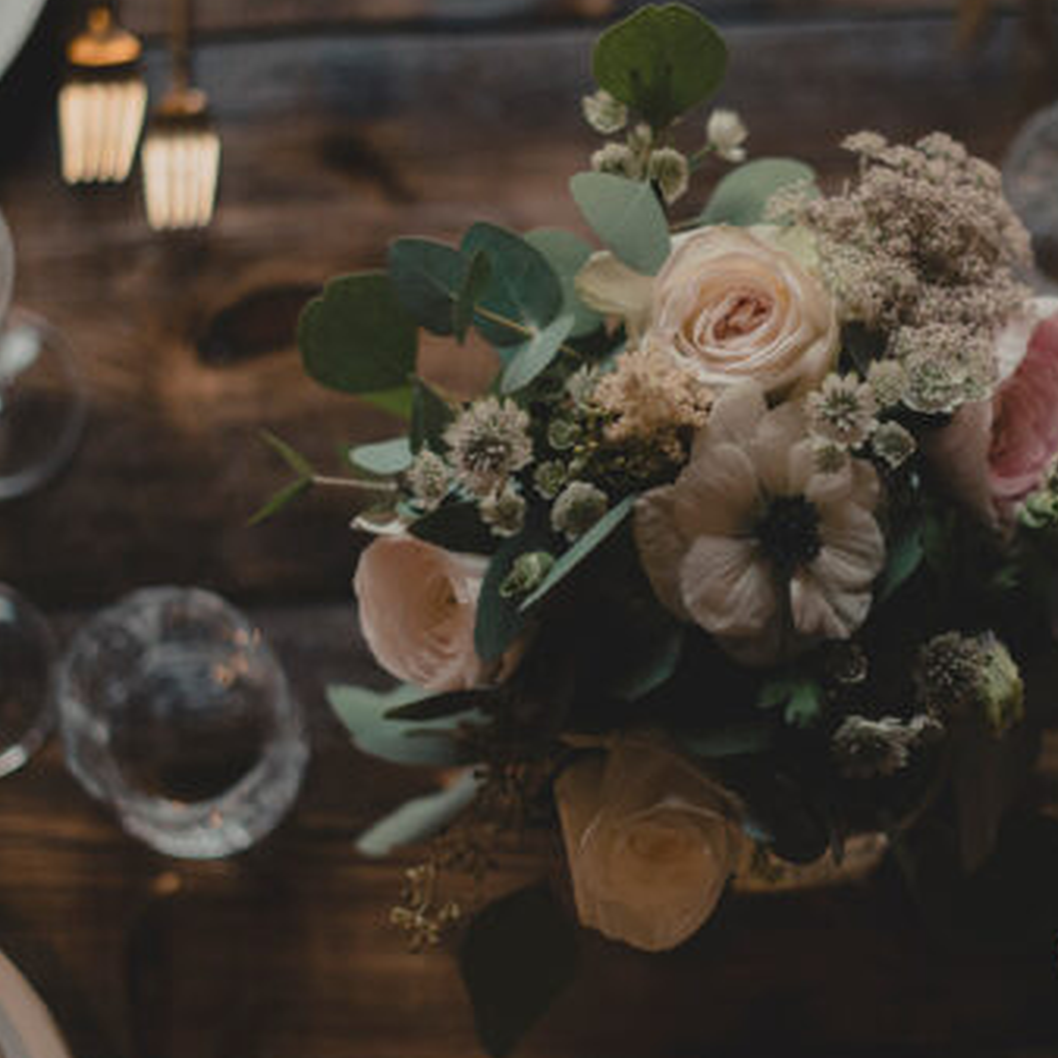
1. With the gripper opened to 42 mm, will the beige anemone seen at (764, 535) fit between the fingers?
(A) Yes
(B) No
B
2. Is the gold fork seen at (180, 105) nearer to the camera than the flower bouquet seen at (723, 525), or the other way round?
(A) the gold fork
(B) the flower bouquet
B
